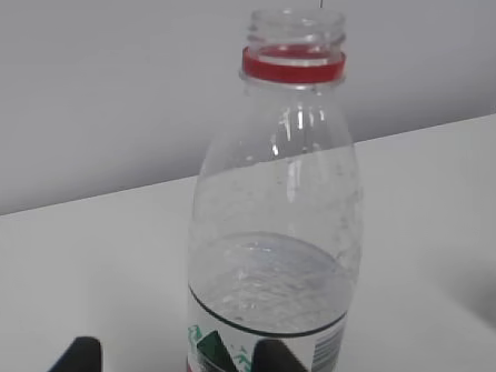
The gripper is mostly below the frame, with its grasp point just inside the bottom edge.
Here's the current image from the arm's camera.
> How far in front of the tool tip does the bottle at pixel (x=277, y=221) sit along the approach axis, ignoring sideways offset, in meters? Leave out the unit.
0.064
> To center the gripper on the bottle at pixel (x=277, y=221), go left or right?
right
